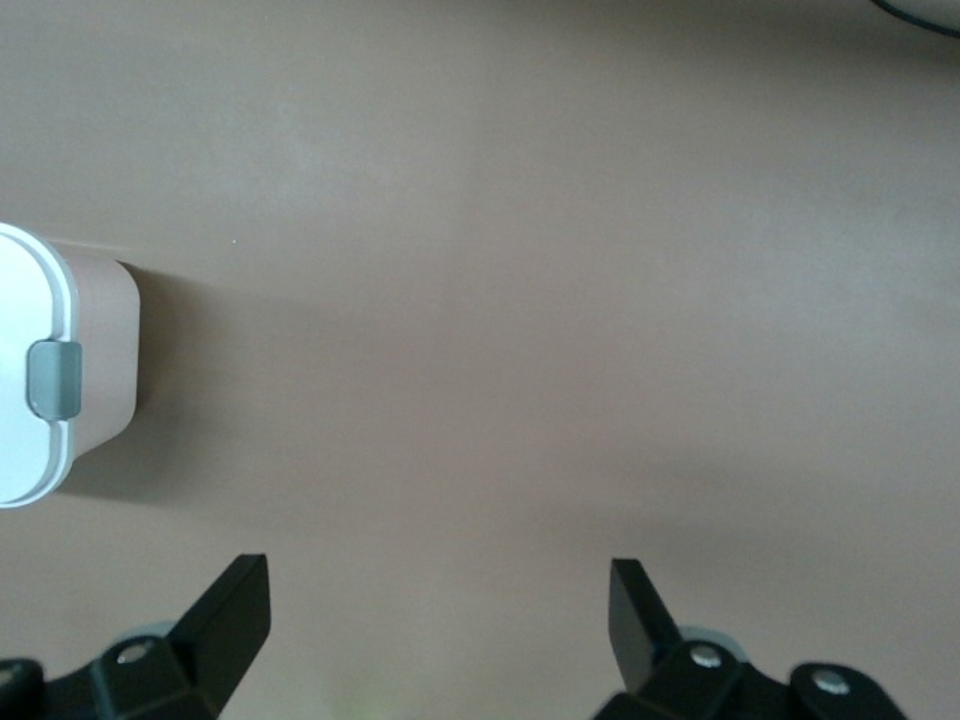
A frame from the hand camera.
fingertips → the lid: 0.448 m
